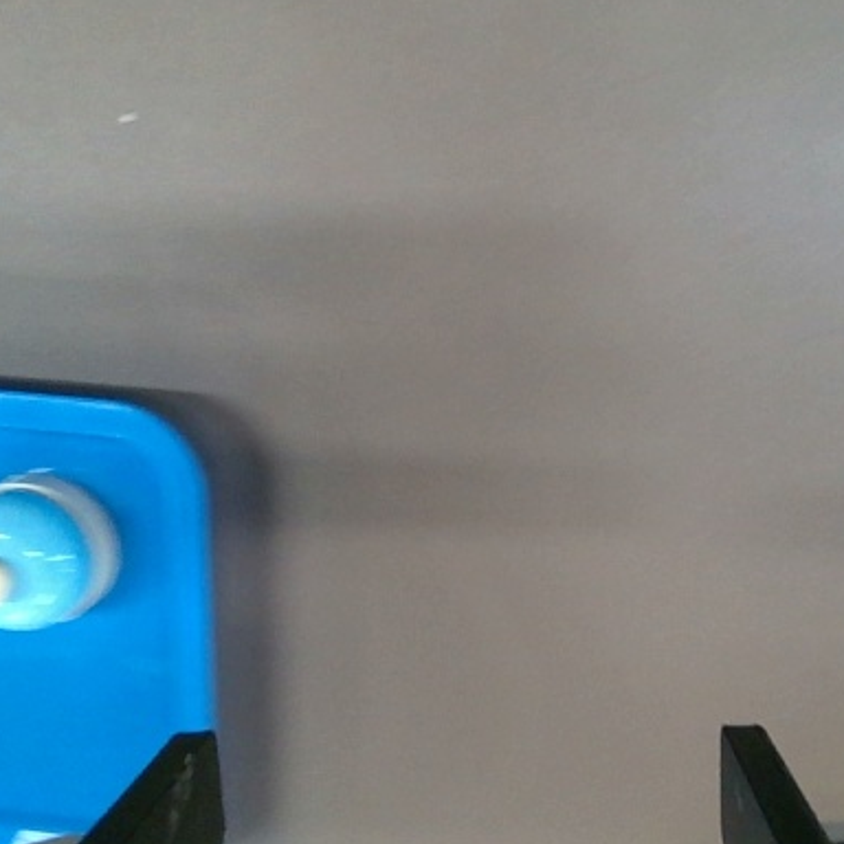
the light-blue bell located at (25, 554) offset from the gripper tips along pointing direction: 6.7 in
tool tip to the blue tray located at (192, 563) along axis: 6.6 in
